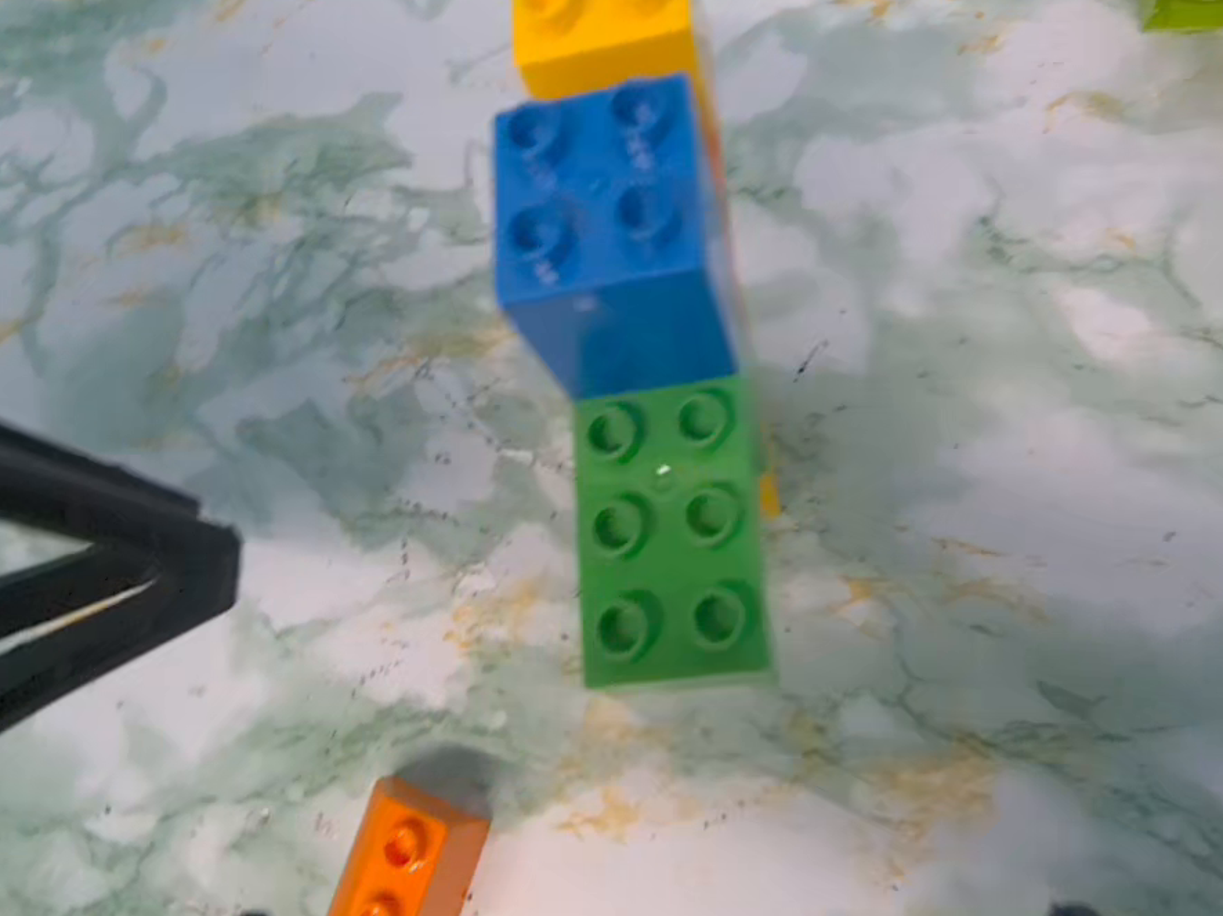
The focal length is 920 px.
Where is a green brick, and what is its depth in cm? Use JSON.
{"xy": [670, 549], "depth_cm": 15.5}
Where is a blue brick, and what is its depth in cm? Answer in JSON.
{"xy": [605, 238], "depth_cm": 13.4}
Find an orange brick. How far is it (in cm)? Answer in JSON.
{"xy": [394, 912], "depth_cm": 21.2}
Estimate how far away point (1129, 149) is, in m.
0.27
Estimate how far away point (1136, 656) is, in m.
0.22
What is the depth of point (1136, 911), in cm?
20.8
